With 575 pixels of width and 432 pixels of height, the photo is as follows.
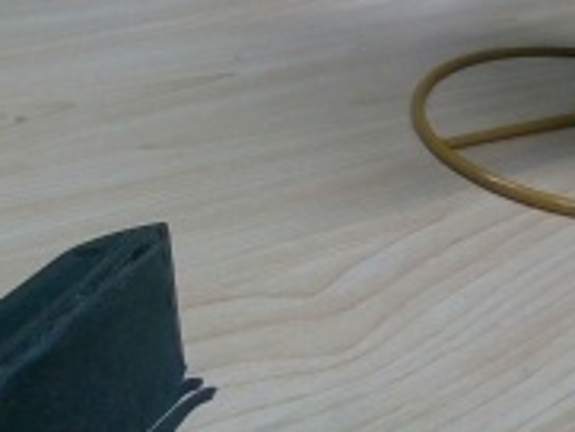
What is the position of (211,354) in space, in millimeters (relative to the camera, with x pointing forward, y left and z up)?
(188, 19, -37)

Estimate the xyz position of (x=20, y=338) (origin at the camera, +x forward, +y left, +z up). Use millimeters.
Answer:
(70, 24, -11)

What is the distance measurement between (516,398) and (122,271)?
120mm

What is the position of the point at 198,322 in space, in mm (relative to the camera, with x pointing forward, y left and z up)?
(199, 23, -30)

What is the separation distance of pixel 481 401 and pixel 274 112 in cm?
17.5

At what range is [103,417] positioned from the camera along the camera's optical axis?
0.079 meters

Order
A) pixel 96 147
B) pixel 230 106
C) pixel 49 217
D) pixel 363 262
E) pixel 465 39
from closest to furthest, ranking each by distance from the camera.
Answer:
pixel 363 262 → pixel 49 217 → pixel 96 147 → pixel 230 106 → pixel 465 39

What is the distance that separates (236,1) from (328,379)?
30.6 centimetres

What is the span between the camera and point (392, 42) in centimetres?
36.8

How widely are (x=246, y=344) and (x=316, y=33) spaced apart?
0.235m

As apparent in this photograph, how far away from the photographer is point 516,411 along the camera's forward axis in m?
0.163

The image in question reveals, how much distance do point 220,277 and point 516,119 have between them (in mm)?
155

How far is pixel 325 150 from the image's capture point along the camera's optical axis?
27.6 centimetres

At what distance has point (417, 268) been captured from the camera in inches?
8.31

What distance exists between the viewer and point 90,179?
0.872 feet

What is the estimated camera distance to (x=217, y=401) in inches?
6.87

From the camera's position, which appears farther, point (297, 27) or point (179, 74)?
point (297, 27)

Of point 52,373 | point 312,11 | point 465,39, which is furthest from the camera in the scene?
point 312,11

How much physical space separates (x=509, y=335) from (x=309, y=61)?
206 millimetres

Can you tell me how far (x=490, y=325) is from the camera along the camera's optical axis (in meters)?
0.188

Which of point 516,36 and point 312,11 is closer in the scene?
point 516,36

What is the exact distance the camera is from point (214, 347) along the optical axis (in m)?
0.190

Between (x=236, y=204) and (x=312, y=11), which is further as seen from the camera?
(x=312, y=11)
